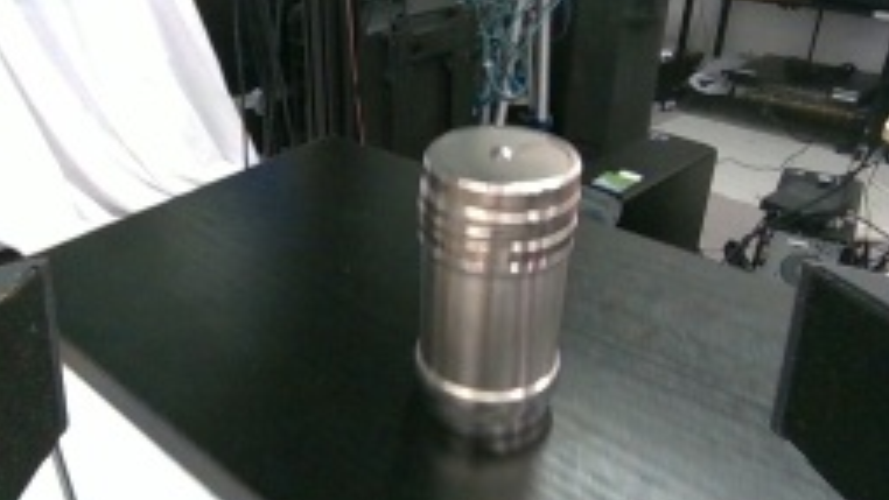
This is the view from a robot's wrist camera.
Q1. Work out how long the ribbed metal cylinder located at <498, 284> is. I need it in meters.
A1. approx. 0.091 m

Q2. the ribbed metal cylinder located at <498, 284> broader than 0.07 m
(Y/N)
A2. N

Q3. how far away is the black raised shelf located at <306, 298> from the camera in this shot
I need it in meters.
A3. approx. 0.284 m

